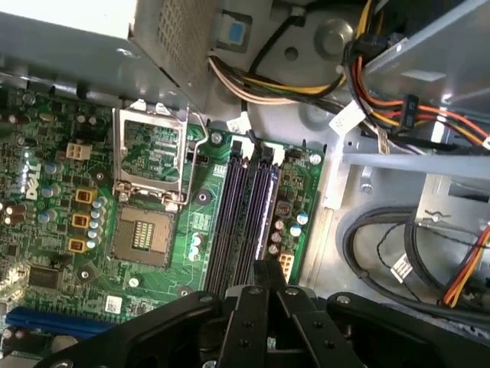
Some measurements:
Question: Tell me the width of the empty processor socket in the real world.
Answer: 4 cm

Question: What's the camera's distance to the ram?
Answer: 21 cm

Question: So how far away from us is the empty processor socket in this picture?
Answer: 22 cm

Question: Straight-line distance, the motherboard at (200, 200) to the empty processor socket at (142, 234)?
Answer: 5 cm

